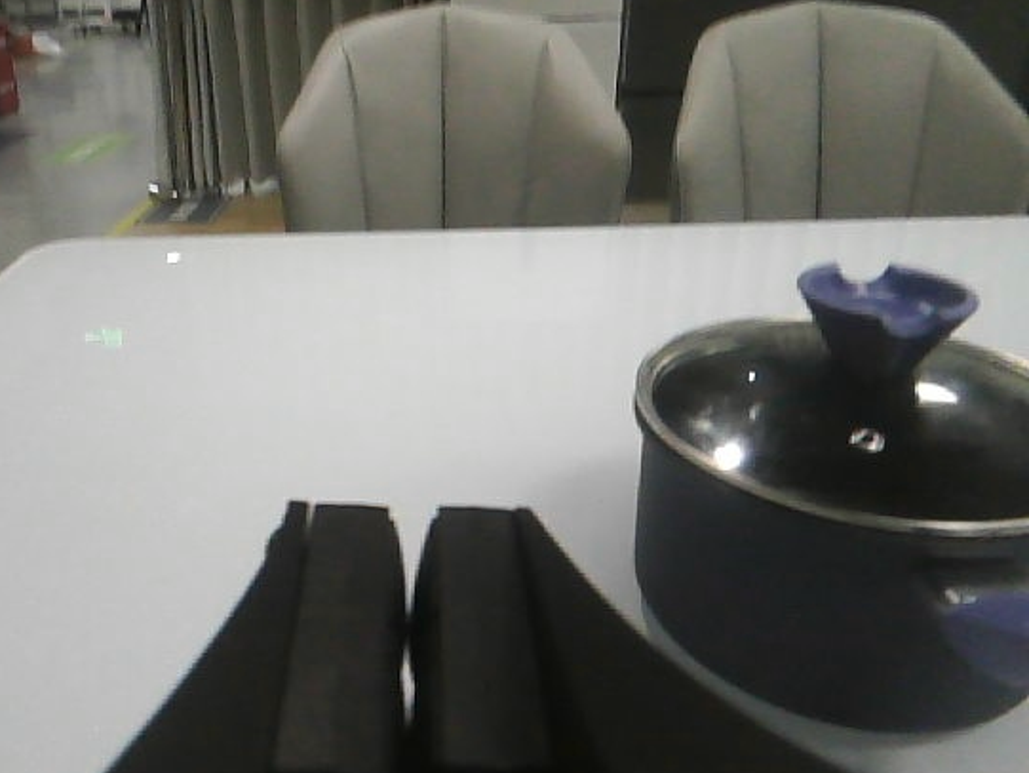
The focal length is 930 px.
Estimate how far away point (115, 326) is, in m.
0.69
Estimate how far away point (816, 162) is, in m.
1.34
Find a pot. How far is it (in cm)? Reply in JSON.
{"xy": [832, 515], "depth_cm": 30.0}
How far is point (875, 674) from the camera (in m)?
0.32
